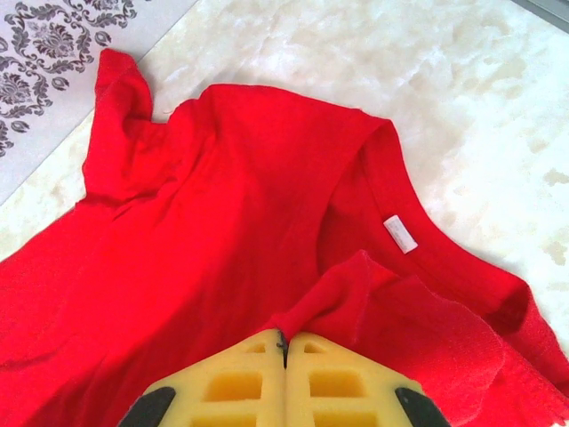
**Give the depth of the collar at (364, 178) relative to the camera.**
0.25 m

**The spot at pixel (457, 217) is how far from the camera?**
0.23 m

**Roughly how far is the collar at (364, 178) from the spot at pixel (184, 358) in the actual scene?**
0.19 m

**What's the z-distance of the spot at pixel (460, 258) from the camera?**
0.22 m

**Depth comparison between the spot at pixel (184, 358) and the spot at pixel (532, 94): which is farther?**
The spot at pixel (184, 358)

